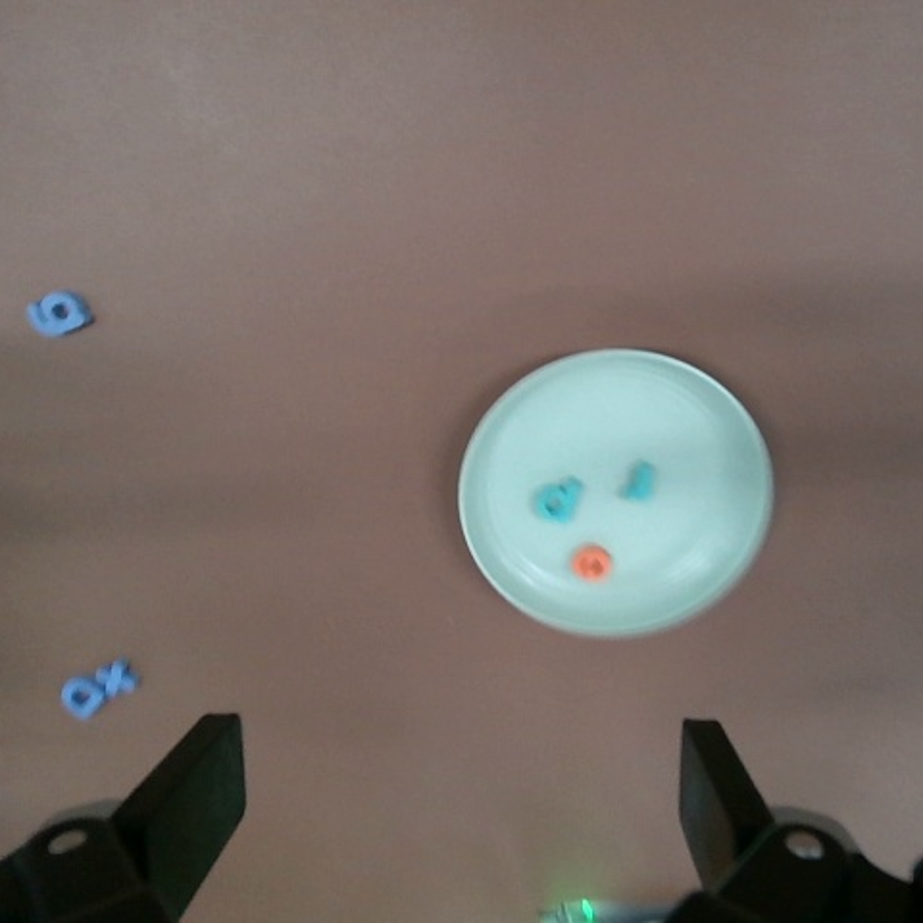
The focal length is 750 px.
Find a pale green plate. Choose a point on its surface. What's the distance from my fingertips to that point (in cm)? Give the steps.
Where the fingertips would meet: at (469, 735), depth ≈ 16.4 cm
Pale green plate: at (604, 412), depth ≈ 47.9 cm
Ahead = object depth − fingertip depth = 47.9 − 16.4 = 31.5 cm
Right of the fingertips ≈ 6.6 cm
Down from the fingertips ≈ -9.3 cm
Distance = √(ahead² + right² + down²) = √(31.5² + 6.6² + (-9.3)²) = 33.5 cm
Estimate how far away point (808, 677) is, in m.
0.556
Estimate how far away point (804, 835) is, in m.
0.105
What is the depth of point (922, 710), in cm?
56.3
